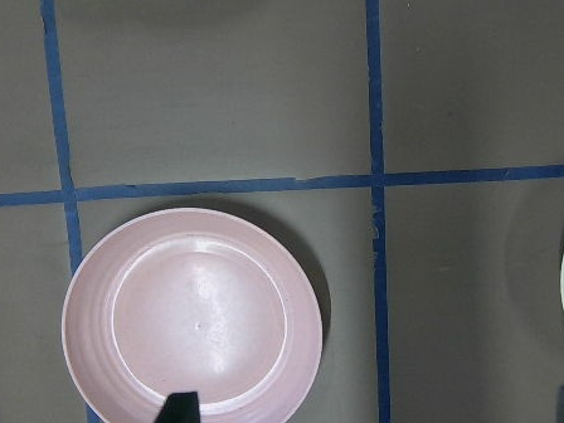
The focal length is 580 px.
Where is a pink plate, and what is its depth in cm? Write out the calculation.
Position in the image: (188, 300)
Endpoints: (64, 306), (320, 353)
Size in pixels = sqrt((320 - 64)**2 + (353 - 306)**2) = 260 px
Actual size ~ 20.4 cm
Distance from the camera = focal length * actual size / size in pixels = 580 * 20.4 / 260 = 45.5 cm
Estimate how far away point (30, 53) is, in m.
0.449
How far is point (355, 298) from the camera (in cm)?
47.7
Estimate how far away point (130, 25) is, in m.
0.446
